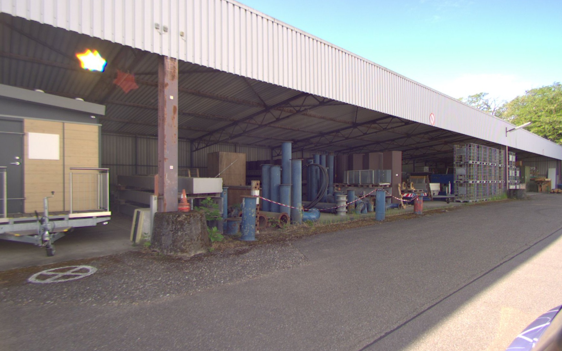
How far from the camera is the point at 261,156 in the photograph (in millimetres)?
26745

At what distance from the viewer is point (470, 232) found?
28.7 ft

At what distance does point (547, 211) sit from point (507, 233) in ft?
28.0

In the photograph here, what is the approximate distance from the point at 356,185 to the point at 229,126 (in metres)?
8.82

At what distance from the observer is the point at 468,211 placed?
1408 cm

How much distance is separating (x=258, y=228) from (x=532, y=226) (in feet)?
27.5

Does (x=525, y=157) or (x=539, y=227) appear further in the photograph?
(x=525, y=157)

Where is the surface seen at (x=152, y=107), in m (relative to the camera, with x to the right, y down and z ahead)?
(-6.09, -3.12, 14.94)

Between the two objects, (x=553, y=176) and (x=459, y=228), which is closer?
(x=459, y=228)

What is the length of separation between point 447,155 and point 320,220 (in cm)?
4185

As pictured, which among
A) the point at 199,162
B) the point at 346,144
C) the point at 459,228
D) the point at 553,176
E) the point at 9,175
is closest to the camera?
the point at 9,175

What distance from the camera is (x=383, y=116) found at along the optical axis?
64.7 feet

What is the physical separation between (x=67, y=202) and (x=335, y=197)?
9632 mm

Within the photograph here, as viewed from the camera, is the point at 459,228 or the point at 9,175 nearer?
the point at 9,175

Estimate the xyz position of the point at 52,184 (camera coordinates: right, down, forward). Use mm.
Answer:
(-5079, 190, 6958)

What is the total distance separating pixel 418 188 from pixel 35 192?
15.8 m

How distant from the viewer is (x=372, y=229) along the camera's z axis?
8.97 m

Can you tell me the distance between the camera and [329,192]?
15217mm

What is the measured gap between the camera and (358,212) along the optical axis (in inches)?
482

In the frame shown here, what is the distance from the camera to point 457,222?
10636 mm

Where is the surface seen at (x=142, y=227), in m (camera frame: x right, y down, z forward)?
(-2.98, 1.08, 6.74)

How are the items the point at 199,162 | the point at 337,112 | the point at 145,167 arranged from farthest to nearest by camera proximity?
the point at 199,162 > the point at 145,167 > the point at 337,112

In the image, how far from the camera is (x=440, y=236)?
7.96 m
